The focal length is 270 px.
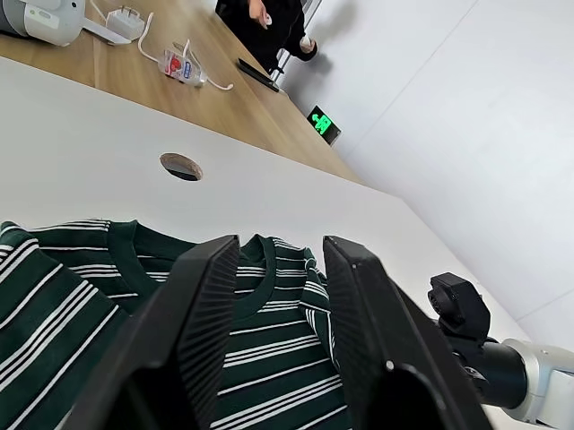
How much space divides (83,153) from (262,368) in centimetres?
24.2

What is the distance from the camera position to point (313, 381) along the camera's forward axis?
0.220 metres

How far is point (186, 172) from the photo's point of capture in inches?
12.43

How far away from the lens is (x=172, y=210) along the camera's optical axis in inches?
10.30

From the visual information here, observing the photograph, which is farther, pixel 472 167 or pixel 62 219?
pixel 472 167

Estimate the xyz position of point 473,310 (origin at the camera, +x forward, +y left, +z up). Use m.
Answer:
(0.221, -0.150, -0.065)

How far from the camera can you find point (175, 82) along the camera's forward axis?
1.558 feet

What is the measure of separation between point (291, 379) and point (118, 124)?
0.317 metres

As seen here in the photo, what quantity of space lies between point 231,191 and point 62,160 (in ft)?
0.542

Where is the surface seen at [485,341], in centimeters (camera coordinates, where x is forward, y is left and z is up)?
(23.4, -16.9, -9.7)

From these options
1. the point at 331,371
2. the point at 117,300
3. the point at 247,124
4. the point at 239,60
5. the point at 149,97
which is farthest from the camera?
the point at 239,60

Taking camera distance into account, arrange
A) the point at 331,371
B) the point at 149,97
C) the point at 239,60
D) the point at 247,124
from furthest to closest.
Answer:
the point at 239,60 → the point at 247,124 → the point at 149,97 → the point at 331,371

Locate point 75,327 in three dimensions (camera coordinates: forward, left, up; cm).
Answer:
(14.7, 11.6, -5.3)

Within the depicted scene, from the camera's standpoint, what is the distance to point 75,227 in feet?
0.589

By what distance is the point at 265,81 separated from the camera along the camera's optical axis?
0.853 metres

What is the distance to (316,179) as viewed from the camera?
55.4 cm

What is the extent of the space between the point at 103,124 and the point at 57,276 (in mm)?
205

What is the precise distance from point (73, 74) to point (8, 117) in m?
0.134

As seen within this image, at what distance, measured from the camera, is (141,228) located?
0.700ft

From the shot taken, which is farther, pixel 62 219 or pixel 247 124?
pixel 247 124

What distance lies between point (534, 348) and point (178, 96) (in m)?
0.549

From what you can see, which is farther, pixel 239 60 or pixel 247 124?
pixel 239 60

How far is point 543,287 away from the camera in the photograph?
796 millimetres
